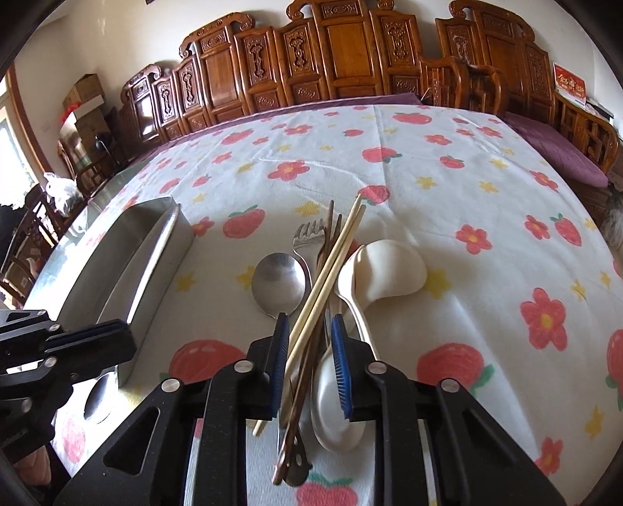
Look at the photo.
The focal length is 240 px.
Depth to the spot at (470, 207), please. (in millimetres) 199mm
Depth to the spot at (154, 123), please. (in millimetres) 1208mm
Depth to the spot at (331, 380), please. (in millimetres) 118mm
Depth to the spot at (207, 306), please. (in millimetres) 190mm
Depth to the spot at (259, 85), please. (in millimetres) 980mm
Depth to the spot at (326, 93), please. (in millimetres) 950mm
